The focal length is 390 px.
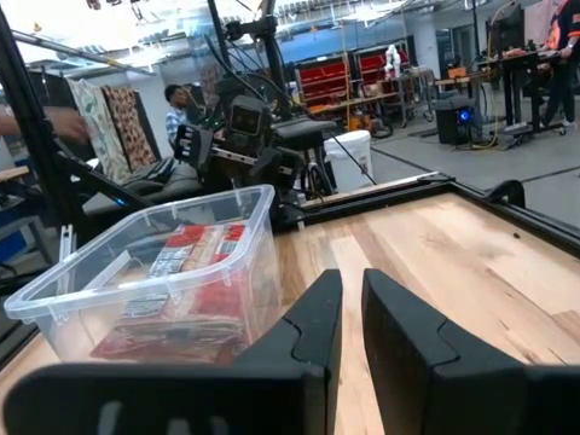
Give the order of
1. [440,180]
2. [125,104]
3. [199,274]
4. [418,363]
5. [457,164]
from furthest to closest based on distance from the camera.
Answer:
[457,164] > [125,104] > [440,180] > [199,274] > [418,363]

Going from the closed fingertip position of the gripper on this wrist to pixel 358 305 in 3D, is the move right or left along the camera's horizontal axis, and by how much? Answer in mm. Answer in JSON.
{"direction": "right", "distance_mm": 58}

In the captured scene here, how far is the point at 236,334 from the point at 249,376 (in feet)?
1.001

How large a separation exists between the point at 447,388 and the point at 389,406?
0.031 metres

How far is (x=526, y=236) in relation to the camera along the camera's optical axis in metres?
0.521

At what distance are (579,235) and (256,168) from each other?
45.3 cm

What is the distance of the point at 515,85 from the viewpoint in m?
4.933

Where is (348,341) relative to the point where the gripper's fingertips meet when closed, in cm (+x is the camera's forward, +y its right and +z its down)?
(26.2, 3.9, 10.1)

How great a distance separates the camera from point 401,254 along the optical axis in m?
0.544

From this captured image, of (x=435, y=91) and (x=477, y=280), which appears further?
(x=435, y=91)

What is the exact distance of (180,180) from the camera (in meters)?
1.252

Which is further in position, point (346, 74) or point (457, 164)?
point (346, 74)

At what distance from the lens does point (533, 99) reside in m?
4.811

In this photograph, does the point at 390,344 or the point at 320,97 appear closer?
the point at 390,344

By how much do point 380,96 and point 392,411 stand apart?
577.7cm

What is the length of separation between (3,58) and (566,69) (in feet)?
19.113

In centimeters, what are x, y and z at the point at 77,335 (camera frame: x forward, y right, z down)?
(32.4, -17.1, 9.5)

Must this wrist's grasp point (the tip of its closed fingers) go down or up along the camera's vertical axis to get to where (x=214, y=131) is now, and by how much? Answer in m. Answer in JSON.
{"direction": "up", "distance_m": 0.151}

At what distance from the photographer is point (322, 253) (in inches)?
24.12

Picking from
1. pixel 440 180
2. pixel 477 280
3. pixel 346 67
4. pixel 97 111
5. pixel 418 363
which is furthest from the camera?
pixel 346 67

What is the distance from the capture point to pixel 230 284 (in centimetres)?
31.2

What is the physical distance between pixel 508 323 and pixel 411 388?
334 mm

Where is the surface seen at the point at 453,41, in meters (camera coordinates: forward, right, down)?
(5.296, 2.313, -2.484)

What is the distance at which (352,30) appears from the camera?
522.6cm

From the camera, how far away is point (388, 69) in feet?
17.510

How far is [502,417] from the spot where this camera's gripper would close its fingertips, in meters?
0.068

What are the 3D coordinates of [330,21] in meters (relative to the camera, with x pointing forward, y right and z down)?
(5.096, 0.541, -2.604)
